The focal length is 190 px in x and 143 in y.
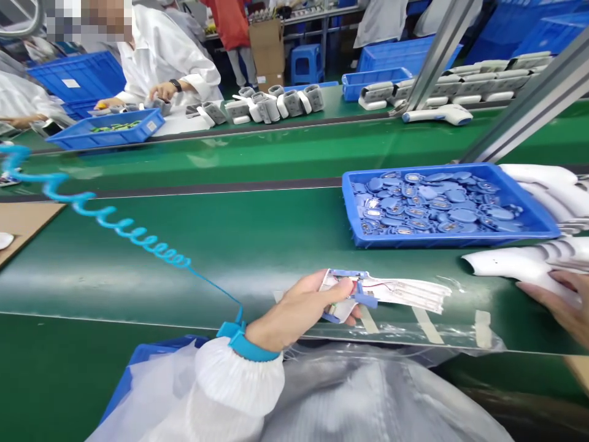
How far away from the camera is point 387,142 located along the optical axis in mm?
712

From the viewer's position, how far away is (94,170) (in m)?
1.31

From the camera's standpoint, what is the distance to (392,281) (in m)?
0.26

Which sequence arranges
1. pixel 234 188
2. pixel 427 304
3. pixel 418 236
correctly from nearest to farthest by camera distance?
pixel 427 304, pixel 418 236, pixel 234 188

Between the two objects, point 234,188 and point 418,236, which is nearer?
point 418,236

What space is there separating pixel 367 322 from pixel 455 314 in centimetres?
11.8

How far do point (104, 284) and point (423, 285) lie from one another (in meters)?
0.55

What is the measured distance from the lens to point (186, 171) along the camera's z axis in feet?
4.78

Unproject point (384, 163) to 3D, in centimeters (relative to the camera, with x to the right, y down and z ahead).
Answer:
(36.3, -31.3, 80.8)

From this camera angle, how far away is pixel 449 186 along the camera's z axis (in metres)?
0.34

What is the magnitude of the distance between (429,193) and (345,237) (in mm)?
168

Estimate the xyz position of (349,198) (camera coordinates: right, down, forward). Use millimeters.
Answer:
(91, -51, 329)

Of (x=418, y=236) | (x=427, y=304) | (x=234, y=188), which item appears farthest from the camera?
(x=234, y=188)

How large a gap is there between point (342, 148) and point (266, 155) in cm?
56.4

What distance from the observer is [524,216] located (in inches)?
11.90

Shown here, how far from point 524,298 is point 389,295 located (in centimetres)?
20.3

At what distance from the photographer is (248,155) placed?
125.7cm

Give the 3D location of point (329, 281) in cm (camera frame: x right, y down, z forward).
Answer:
(4.9, 11.5, 28.4)

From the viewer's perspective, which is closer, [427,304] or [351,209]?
[427,304]

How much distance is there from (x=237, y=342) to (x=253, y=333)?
0.02 meters

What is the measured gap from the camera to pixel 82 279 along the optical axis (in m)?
0.36

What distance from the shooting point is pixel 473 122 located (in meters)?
0.52
